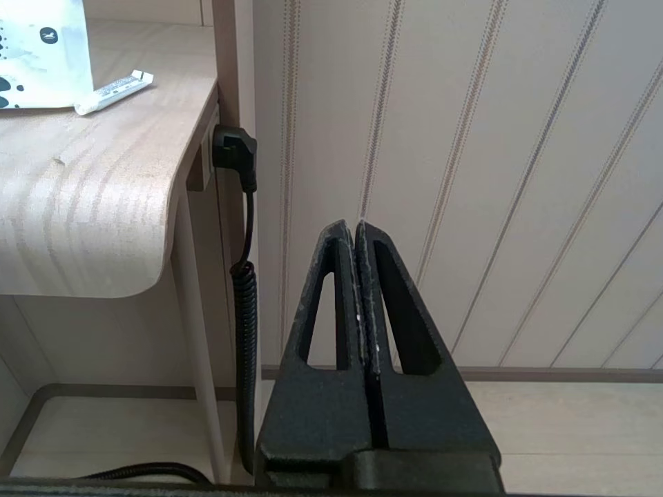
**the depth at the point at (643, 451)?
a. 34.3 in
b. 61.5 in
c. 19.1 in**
a.

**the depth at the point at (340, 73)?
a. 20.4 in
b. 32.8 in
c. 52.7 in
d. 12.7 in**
a.

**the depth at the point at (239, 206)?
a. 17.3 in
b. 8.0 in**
a.

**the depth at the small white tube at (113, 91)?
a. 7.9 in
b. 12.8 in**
b.

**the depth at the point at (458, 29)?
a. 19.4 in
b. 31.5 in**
a.

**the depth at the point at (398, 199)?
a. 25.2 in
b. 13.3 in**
a.

